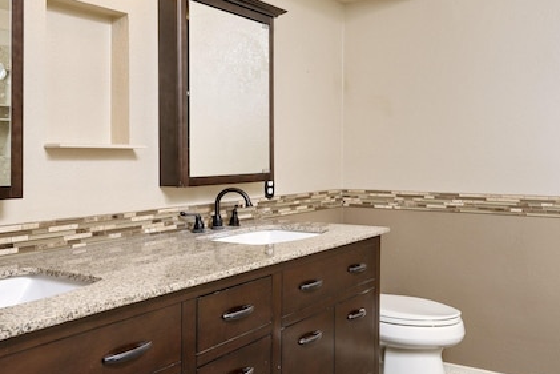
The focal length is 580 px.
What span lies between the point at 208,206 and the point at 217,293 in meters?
0.93

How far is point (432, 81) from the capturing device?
324cm

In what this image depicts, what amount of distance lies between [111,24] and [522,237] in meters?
2.24

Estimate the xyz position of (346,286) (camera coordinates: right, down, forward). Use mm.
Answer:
(267, 396, 2334)

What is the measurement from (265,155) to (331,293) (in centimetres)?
84

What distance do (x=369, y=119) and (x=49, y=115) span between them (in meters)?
1.99

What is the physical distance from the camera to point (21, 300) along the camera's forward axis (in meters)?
1.68

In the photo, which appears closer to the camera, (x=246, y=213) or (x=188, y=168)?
(x=188, y=168)

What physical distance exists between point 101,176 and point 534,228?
2142 mm

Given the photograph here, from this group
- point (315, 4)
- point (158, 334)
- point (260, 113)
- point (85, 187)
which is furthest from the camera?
point (315, 4)

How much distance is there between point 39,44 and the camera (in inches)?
74.7

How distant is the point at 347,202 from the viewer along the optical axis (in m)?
3.59

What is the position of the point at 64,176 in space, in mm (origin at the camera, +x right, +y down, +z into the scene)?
(-725, -38, 2013)

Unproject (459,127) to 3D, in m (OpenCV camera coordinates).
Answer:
(1.00, -0.33, 3.17)

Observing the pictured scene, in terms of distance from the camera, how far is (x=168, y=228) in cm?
240

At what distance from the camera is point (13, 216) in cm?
186

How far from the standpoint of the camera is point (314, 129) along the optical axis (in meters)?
3.34

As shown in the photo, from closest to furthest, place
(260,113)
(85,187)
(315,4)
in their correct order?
(85,187), (260,113), (315,4)

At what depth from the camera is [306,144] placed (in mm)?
3268

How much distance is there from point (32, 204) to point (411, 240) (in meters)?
2.12

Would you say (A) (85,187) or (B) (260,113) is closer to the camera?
(A) (85,187)

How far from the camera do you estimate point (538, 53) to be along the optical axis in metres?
2.92

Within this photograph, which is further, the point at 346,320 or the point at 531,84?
the point at 531,84
